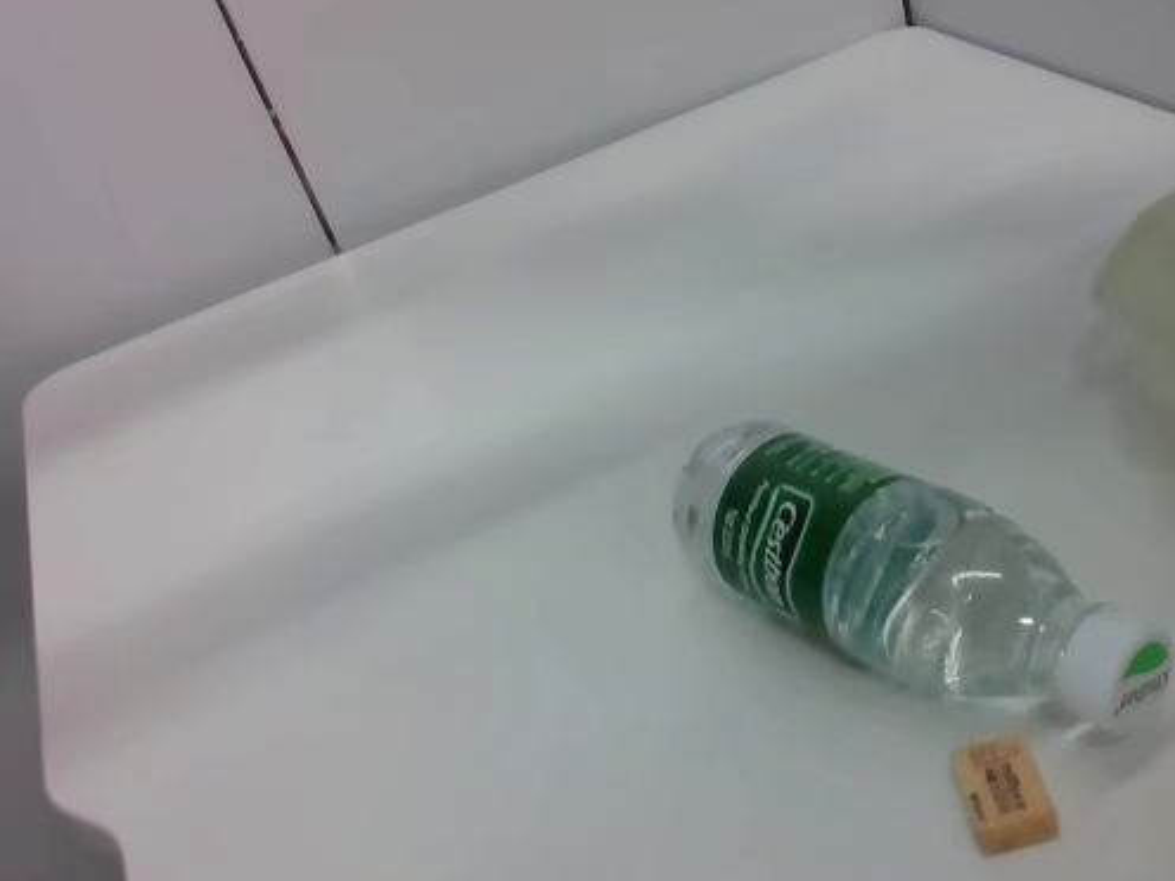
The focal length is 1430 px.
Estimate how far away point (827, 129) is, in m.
0.85
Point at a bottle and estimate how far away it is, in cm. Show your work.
Location: (887, 564)
Edges: (879, 673), (967, 497)
Span in pixels = √((967 - 879)² + (673 - 497)²) = 197 px
Actual span ≈ 6.0 cm
Distance = focal length × actual span / span in pixels = 1430 × 6.0 / 197 = 43.6 cm
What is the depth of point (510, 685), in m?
0.50
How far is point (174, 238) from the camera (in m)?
0.84
